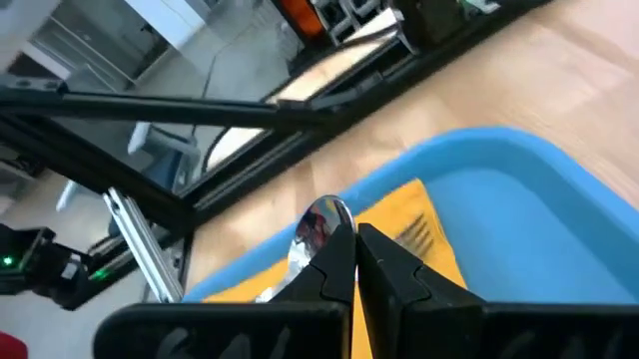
range to the spot at (492,275)	177 mm.
the fork at (414,234)–the spot at (395,60) distance	205 mm.
nearest pick (the spot at (140,64), the fork at (414,234))	The fork at (414,234).
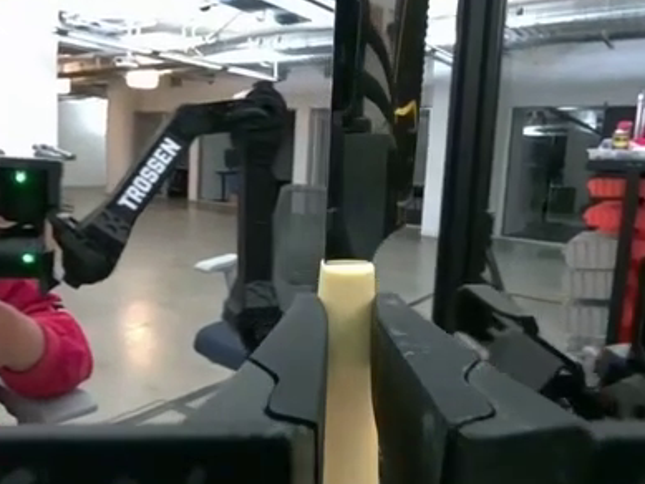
range to the shaft at (347,418)	101 mm.
the shaft at (347,418)–the spot at (224,377) distance	2785 mm.
nearest pick (the spot at (214,57), the spot at (644,382))	The spot at (644,382).
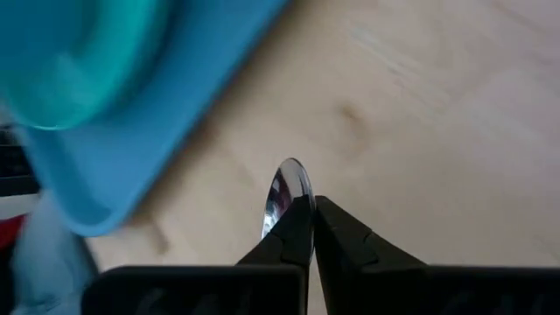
range to the spot at (497,204)	128 mm.
the spot at (320,299)–the spot at (116,176) distance	204 mm.
nearest pick (the spot at (520,24), the spot at (116,176))	The spot at (520,24).
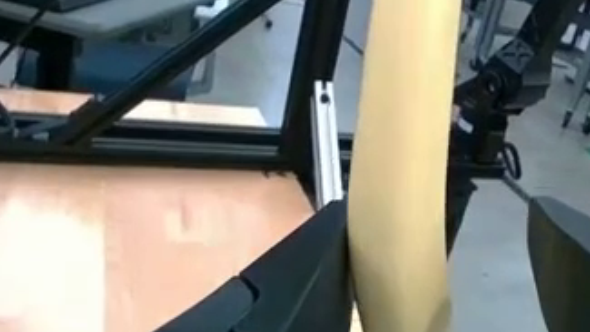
range to the spot at (311,305)	74 mm.
the cream utensil at (405,109)–the spot at (216,274) distance	408 mm.
nearest pick (the cream utensil at (405,109), the spot at (78,37))	The cream utensil at (405,109).
